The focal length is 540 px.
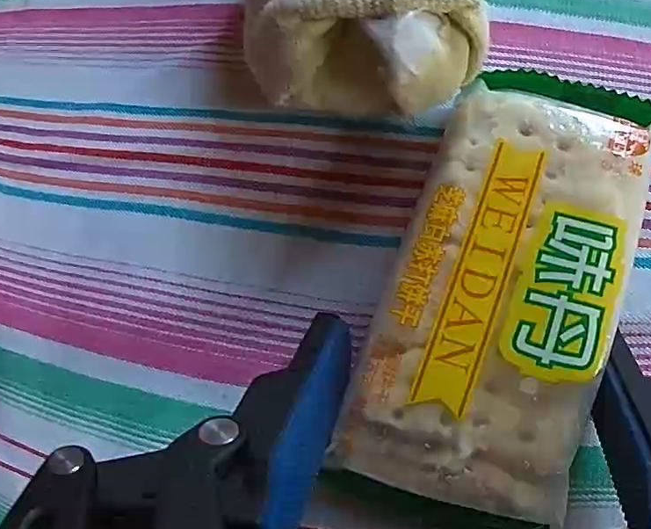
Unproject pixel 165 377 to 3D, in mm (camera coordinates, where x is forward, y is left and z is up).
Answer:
(130, 41, -29)

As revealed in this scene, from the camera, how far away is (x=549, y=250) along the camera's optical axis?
0.100 meters

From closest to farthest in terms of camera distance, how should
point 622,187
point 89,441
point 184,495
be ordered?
1. point 184,495
2. point 622,187
3. point 89,441

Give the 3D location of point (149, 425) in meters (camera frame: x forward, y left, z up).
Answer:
(0.128, 0.046, -0.041)

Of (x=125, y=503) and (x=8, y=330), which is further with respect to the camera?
(x=8, y=330)

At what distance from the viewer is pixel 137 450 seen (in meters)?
0.127

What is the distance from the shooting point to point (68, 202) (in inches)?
5.84

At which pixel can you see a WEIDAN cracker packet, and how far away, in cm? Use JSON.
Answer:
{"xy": [510, 303], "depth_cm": 9.9}

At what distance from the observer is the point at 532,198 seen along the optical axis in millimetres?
104

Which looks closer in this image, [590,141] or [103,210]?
[590,141]

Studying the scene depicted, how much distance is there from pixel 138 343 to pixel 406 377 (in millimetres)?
71

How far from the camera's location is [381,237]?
0.129 metres

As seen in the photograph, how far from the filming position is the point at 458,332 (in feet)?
0.331

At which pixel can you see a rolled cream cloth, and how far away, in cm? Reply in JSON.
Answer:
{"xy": [361, 4], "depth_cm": 10.3}

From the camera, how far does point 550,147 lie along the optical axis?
0.107 m

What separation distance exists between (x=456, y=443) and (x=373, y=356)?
0.024m

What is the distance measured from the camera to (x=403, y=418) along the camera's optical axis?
0.331 feet

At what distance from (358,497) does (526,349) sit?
0.052 metres

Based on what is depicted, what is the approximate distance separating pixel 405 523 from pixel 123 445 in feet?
0.234
